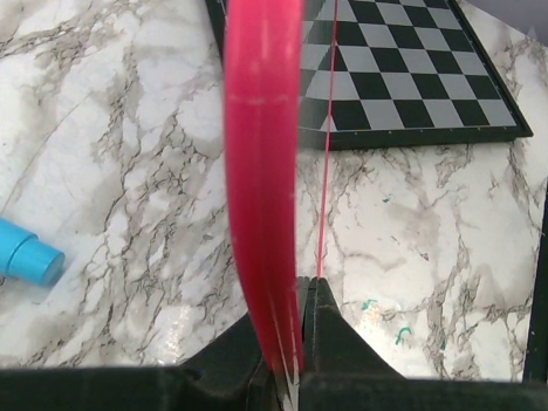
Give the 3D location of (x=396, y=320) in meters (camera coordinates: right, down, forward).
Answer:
(0.096, 0.090, 0.348)

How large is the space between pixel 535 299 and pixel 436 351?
12.4cm

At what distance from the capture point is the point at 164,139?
0.387 m

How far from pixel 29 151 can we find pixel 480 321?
377 mm

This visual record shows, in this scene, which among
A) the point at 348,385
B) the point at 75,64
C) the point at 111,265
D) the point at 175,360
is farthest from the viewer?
the point at 75,64

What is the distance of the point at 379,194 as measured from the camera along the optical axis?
0.408 meters

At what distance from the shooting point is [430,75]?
18.87 inches

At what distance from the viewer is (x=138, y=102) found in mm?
401

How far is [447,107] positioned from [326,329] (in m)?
0.418

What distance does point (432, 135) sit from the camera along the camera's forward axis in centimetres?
43.6

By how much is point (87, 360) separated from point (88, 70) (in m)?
0.242

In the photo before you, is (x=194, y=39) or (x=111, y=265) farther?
(x=194, y=39)

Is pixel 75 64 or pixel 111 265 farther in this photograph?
pixel 75 64

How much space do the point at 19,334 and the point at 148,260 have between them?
8.8 cm

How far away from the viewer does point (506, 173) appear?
46.2cm

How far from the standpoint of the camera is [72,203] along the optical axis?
0.341 meters

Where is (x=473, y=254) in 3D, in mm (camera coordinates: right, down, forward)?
(180, 44, 398)

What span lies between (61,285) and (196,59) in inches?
9.41

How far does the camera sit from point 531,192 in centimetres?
45.6

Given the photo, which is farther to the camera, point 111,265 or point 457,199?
point 457,199

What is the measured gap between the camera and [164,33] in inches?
17.70

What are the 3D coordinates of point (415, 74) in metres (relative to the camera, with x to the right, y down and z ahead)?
(0.147, -0.137, 0.474)

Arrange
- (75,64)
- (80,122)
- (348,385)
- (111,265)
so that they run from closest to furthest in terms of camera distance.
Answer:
1. (348,385)
2. (111,265)
3. (80,122)
4. (75,64)
